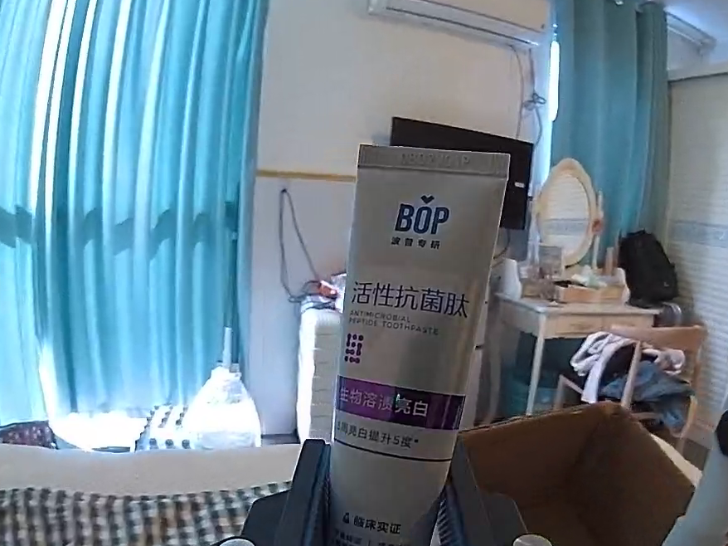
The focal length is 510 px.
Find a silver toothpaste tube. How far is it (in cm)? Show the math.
Pixel: (412, 369)
Endpoints: (336, 399), (462, 412)
Span in the image = √((462 − 336)² + (412 − 399)²) = 127 px
Actual span ≈ 2.6 cm
Distance = focal length × actual span ÷ span in the image = 510 × 2.6 ÷ 127 = 10.4 cm
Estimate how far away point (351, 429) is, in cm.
10.4
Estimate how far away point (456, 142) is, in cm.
219.4
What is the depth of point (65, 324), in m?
1.98
